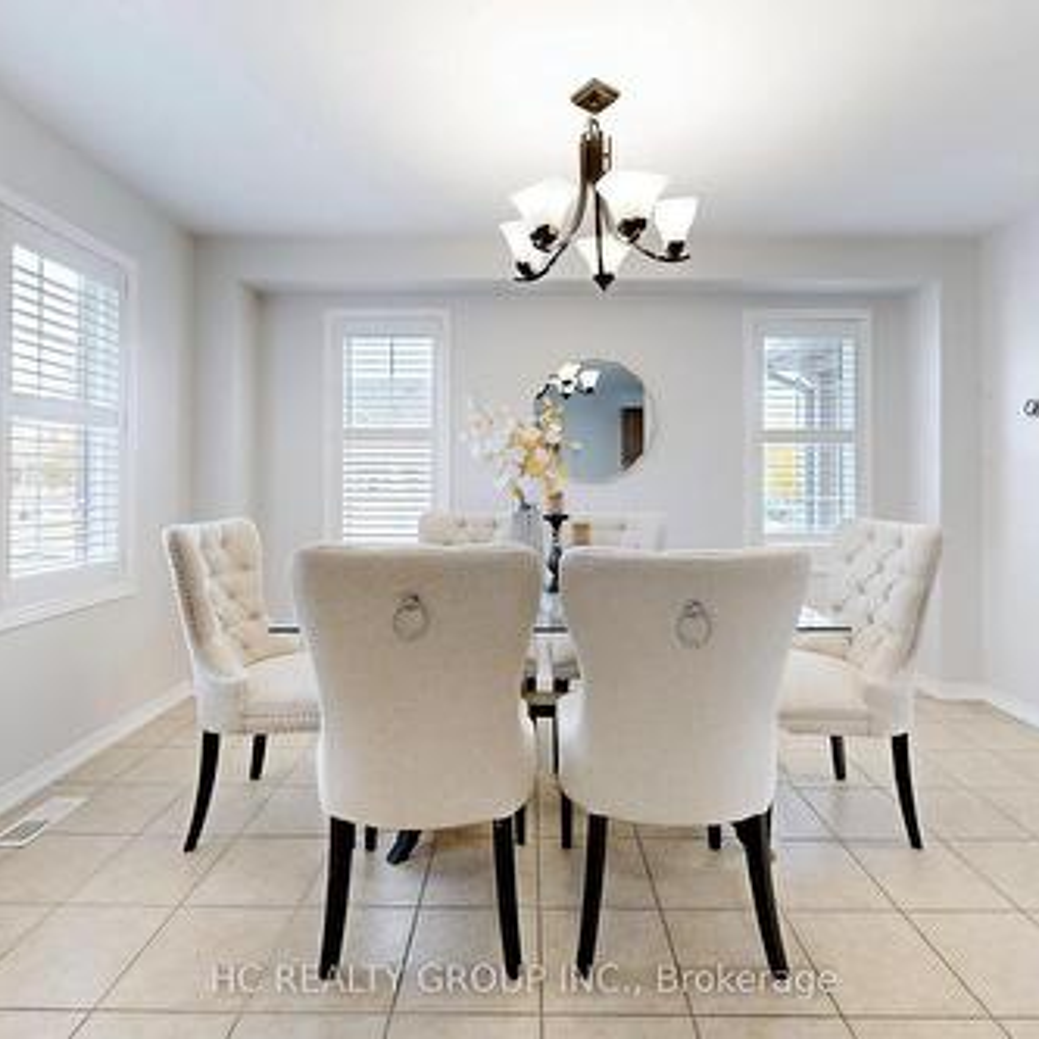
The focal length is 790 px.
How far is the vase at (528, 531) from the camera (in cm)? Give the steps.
Edge pixels: (527, 502), (527, 548)
Actual size ≈ 17.5 cm
Apparent size = 548 - 502 = 46 px
Distance = focal length × actual size / apparent size = 790 × 17.5 / 46 = 300.5 cm
